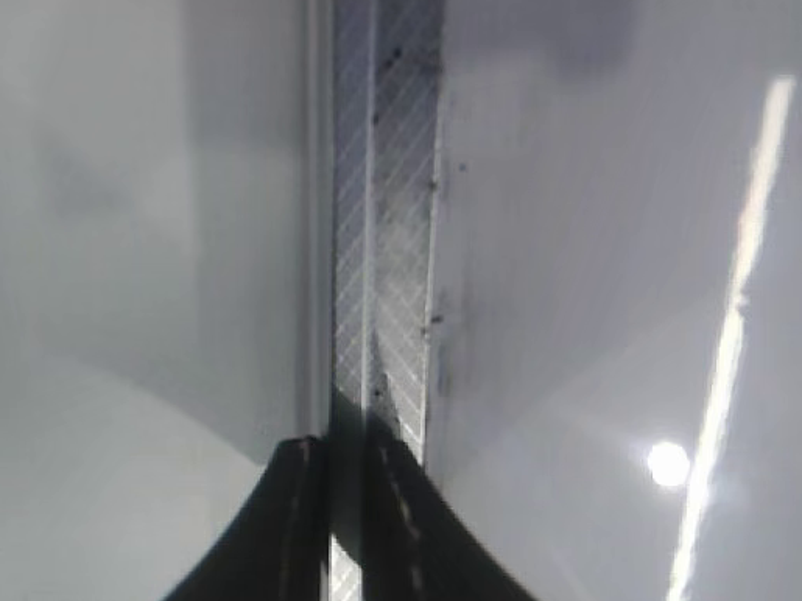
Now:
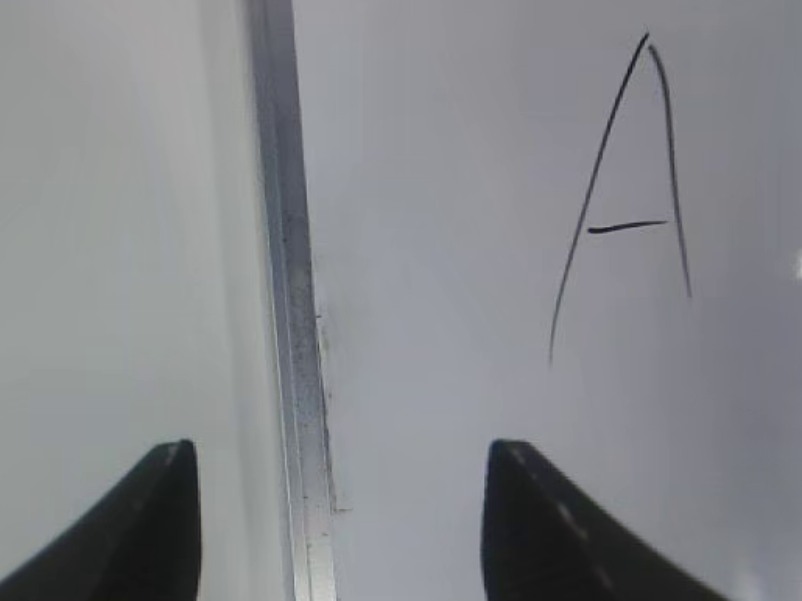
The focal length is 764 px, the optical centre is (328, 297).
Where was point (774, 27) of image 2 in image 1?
out of view
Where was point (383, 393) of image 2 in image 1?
[551, 452]
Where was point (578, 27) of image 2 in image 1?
out of view
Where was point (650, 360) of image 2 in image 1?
out of view
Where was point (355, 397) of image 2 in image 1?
[493, 463]
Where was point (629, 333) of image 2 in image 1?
out of view
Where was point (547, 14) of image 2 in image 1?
out of view
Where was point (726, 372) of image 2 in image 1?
out of view
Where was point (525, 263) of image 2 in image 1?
out of view
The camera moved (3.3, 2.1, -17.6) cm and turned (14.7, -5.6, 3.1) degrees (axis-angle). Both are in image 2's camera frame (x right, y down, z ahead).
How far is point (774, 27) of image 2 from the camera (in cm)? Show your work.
Same point in image 1: out of view, so can't triangulate
Depth ≈ 30.7 cm
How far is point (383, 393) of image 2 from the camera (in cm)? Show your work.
Same point in image 1: (551, 452)
Lens distortion: small
Without the rotation = (551, 452) rotated by (-14.7, 5.6, -3.1) degrees = (675, 666)
Disparity in x = 675 − 383 = 292 px
Pixels from centre = 675 − 328 = 347 px
Depth = (focal length × move right − pixels from centre × move ahead) / disparity = (764 × 3.3 − 347 × (-17.6)) / 292 = (2521.2 − (-6107.2)) / 292 = 8628.4 / 292 = 29.5 cm
